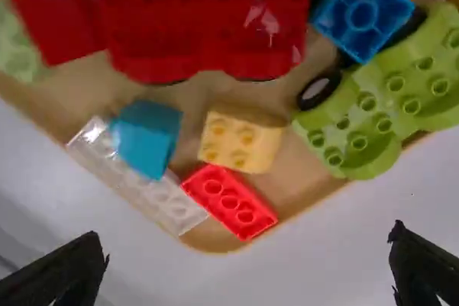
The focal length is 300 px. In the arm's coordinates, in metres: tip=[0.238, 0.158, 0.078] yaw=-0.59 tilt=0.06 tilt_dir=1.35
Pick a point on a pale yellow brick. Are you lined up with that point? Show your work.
Pale yellow brick: pixel (239, 142)
Where the gripper would land: (250, 140)
Offset right in the image ~ -0.007 m
Offset up in the image ~ -0.001 m
Image right, in the arm's axes = (cos(yaw), sin(yaw)) = (cos(-0.59), sin(-0.59)) = (0.831, -0.556)
Image up, in the arm's axes = (-sin(yaw), cos(yaw)) = (0.556, 0.831)
Move = offset right * image right + offset up * image up = -0.007 * (0.831, -0.556) + (-0.001) * (0.556, 0.831) = (-0.006, 0.003) m
Target = tip + move = (0.238, 0.158) + (-0.006, 0.003) = (0.232, 0.161) m
Distance to move = sqrt((-0.006)**2 + 0.003**2) = 0.007 m
Lined up (within 0.02 m)? 0.007 < 0.02, so yes
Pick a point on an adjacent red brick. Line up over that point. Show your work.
Adjacent red brick: pixel (228, 201)
Where the gripper would land: (250, 140)
Offset right in the image ~ -0.015 m
Offset up in the image ~ -0.050 m
Image right, in the arm's axes = (cos(yaw), sin(yaw)) = (cos(-0.59), sin(-0.59)) = (0.831, -0.556)
Image up, in the arm's axes = (-sin(yaw), cos(yaw)) = (0.556, 0.831)
Move = offset right * image right + offset up * image up = -0.015 * (0.831, -0.556) + (-0.050) * (0.556, 0.831) = (-0.040, -0.033) m
Target = tip + move = (0.238, 0.158) + (-0.040, -0.033) = (0.198, 0.125) m
Distance to move = sqrt((-0.040)**2 + (-0.033)**2) = 0.052 m
Lined up already (within 0.02 m)? 0.052 >= 0.02, so no
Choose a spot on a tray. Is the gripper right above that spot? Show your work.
Tray: pixel (297, 181)
Where the gripper would land: (250, 140)
Offset right in the image ~ 0.032 m
Offset up in the image ~ -0.041 m
Image right, in the arm's axes = (cos(yaw), sin(yaw)) = (cos(-0.59), sin(-0.59)) = (0.831, -0.556)
Image up, in the arm's axes = (-sin(yaw), cos(yaw)) = (0.556, 0.831)
Move = offset right * image right + offset up * image up = 0.032 * (0.831, -0.556) + (-0.041) * (0.556, 0.831) = (0.004, -0.052) m
Target = tip + move = (0.238, 0.158) + (0.004, -0.052) = (0.242, 0.106) m
Distance to move = sqrt(0.004**2 + (-0.052)**2) = 0.052 m
Lined up (within 0.02 m)? 0.052 >= 0.02, so no
